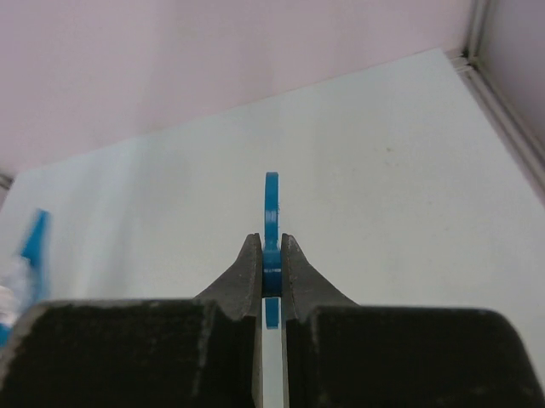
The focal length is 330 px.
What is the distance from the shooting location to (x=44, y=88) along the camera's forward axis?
2.324 feet

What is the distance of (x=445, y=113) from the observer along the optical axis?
604 mm

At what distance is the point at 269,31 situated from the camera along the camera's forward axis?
0.646 m

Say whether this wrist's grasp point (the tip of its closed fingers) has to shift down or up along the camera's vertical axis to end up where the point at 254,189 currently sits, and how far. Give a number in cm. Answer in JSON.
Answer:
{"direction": "up", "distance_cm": 3.8}

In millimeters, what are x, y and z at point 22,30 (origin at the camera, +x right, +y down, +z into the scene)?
(-456, -310, 611)

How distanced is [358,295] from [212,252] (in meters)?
0.253

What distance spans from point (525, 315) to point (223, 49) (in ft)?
2.167

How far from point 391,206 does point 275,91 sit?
15.20 inches

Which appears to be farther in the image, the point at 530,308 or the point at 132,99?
the point at 132,99

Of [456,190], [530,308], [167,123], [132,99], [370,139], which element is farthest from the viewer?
[167,123]

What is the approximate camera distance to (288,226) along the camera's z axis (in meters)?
0.564

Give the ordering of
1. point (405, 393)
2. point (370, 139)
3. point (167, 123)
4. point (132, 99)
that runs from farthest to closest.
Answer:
point (167, 123), point (132, 99), point (370, 139), point (405, 393)

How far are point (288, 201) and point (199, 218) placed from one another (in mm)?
170

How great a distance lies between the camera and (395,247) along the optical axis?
0.496 meters

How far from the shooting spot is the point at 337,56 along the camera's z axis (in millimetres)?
699

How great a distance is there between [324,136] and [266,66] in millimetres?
201

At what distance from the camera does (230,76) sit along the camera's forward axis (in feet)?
2.362

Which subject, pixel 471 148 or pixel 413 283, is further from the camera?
pixel 471 148

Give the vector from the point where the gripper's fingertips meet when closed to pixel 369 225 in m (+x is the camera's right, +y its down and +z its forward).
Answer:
(0.151, 0.021, 0.376)

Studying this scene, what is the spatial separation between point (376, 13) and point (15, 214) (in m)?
0.912

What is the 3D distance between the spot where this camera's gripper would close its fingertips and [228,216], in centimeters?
46.7

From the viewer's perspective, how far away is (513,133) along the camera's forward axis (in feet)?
1.861

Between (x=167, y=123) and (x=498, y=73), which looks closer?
(x=498, y=73)

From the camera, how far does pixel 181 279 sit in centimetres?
56.7

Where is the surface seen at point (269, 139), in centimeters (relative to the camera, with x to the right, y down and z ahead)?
(-0.8, -12.6, 68.6)

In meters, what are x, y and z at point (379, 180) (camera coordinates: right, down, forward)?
(0.178, -0.035, 0.564)

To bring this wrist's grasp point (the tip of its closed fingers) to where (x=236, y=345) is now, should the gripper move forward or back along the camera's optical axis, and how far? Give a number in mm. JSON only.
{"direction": "back", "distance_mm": 100}
